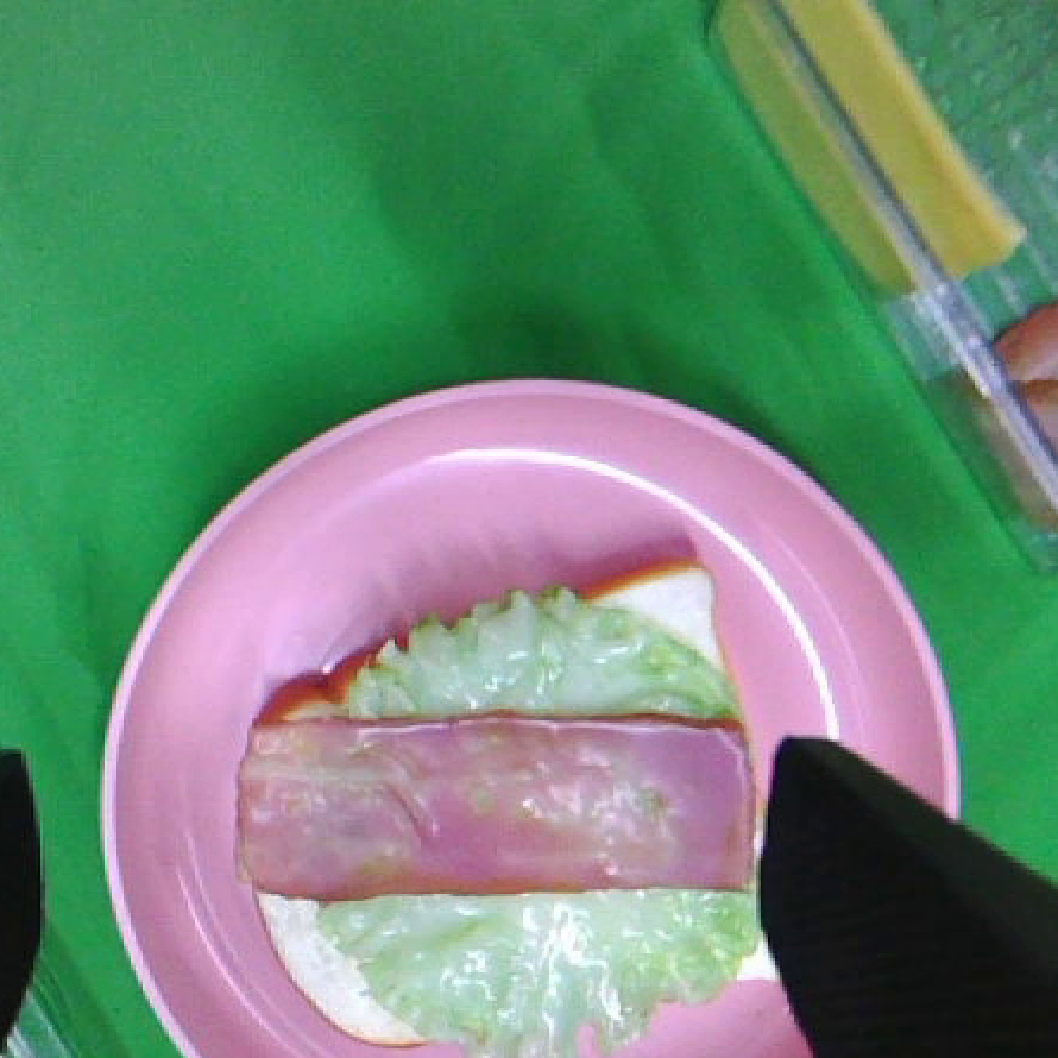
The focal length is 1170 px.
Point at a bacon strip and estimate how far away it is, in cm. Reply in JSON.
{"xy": [474, 807], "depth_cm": 28.9}
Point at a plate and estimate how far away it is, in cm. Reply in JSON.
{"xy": [452, 498], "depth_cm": 30.6}
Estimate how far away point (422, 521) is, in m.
0.308
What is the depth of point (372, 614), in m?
0.311
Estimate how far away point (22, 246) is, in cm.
31.6
